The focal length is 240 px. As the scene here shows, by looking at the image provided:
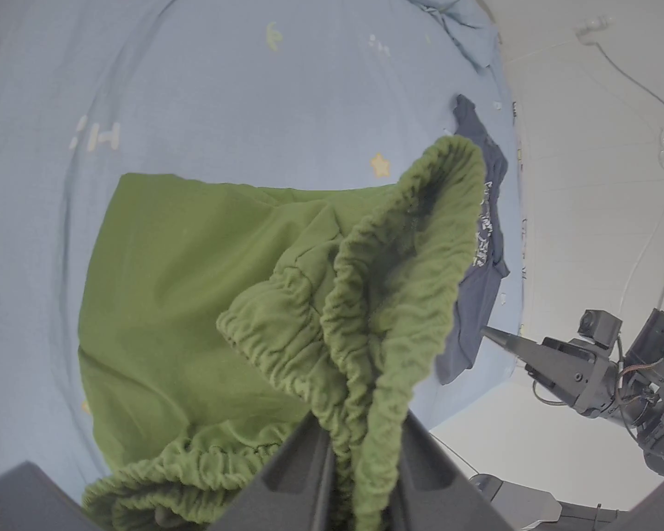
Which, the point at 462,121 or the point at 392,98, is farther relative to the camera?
the point at 462,121

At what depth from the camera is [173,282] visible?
0.159m

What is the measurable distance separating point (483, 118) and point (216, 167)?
686mm

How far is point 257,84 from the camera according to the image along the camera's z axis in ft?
0.755

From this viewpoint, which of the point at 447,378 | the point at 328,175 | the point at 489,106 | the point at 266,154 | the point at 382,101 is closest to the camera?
the point at 266,154

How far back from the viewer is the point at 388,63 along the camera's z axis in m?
0.335

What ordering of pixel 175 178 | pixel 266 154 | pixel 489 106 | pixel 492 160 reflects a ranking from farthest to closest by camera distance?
1. pixel 489 106
2. pixel 492 160
3. pixel 266 154
4. pixel 175 178

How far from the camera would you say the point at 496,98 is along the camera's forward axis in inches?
23.39

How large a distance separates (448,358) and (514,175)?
655 mm

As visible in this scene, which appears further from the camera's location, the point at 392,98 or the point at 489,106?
the point at 489,106

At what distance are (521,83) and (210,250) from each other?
49.39 inches

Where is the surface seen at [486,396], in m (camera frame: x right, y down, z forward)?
(0.430, 0.369, 0.530)

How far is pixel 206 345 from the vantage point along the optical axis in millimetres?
158

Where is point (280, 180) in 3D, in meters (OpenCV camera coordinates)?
(-0.056, -0.091, 0.249)

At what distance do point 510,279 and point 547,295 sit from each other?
0.607 feet

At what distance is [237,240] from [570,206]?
3.006 ft

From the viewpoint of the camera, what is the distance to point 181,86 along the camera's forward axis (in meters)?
0.189

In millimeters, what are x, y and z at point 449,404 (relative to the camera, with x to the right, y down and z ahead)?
(249, 302, 429)

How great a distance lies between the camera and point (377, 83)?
32.2 centimetres

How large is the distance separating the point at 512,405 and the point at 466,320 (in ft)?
1.204

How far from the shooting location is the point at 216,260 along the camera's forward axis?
0.167m

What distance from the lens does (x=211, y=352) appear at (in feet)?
0.517

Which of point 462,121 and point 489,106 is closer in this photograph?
point 462,121
